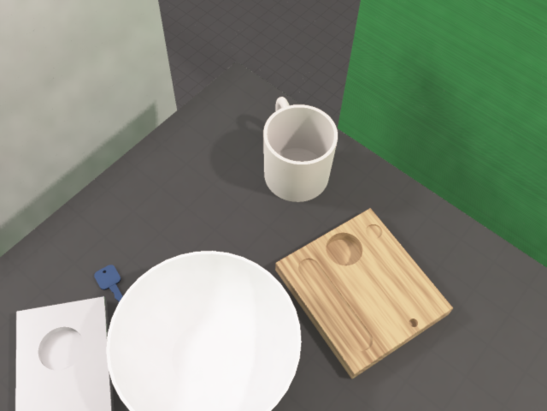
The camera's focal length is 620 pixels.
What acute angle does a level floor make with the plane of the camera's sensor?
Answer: roughly 31°
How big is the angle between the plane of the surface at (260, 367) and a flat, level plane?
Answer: roughly 34°
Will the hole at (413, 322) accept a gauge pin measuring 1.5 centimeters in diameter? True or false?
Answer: false
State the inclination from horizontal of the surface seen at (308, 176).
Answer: roughly 89°
